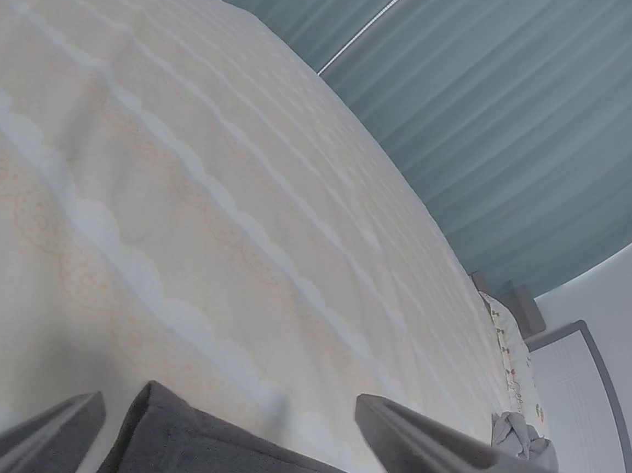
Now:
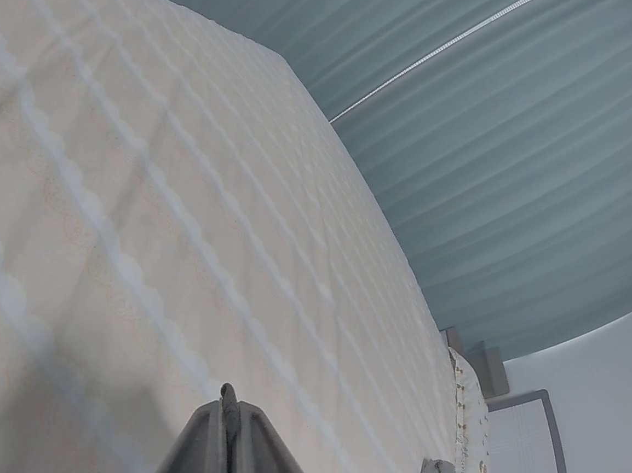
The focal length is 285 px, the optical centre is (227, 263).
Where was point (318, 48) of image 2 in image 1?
[288, 3]
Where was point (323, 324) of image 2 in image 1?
[379, 277]
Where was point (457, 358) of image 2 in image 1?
[491, 302]
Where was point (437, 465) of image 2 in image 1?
[508, 419]
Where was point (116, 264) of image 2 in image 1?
[71, 214]
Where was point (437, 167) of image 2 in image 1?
[435, 104]
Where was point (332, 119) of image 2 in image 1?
[320, 70]
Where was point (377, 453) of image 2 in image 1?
[458, 422]
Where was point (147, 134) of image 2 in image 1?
[108, 57]
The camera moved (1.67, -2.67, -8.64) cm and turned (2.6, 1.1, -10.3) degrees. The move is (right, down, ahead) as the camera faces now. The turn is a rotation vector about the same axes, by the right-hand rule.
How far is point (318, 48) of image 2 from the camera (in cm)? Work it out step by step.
In image 1: (288, 3)
Lens distortion: too large to triangulate
Estimated depth: about 109.4 cm
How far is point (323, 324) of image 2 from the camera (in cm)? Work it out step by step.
In image 1: (379, 277)
Lens distortion: too large to triangulate
Estimated depth: about 35.2 cm
